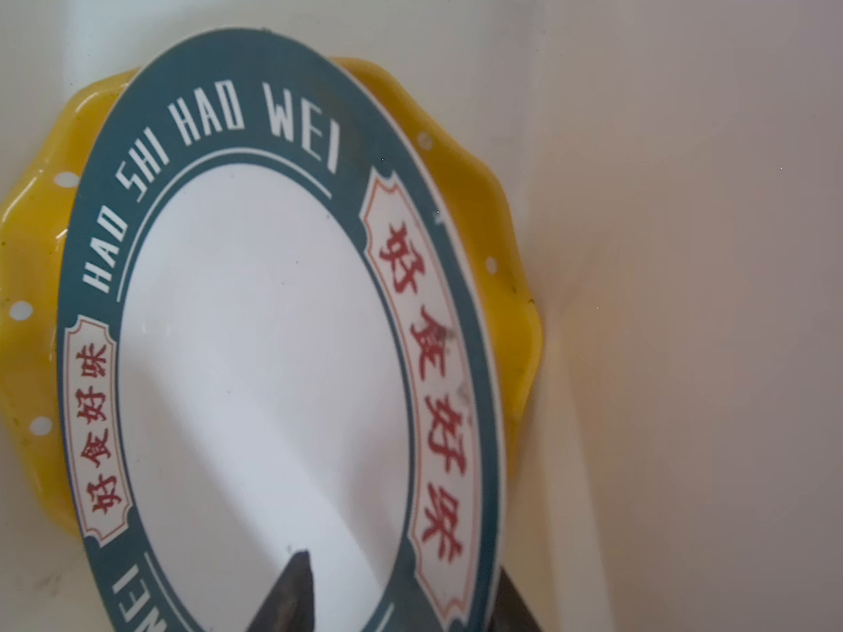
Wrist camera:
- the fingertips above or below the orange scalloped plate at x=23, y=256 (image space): below
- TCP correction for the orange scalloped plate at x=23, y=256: left 5.4 inches and up 1.1 inches
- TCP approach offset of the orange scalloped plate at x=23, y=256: 4.1 inches
